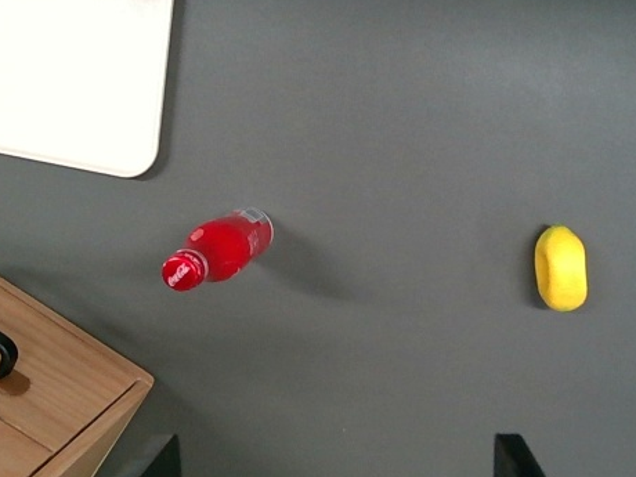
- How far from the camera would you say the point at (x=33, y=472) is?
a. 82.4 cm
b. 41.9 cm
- b. 41.9 cm
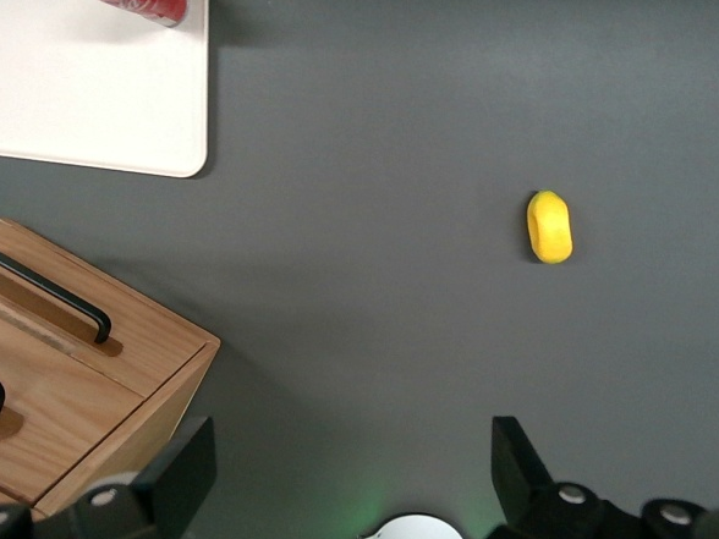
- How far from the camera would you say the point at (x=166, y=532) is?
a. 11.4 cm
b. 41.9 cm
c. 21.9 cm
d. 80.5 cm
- a. 11.4 cm
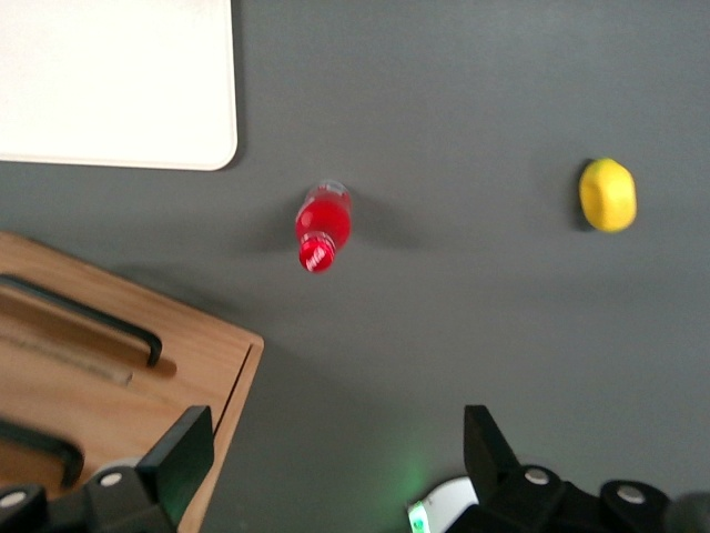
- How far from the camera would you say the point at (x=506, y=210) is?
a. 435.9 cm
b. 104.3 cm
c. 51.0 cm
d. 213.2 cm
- c. 51.0 cm
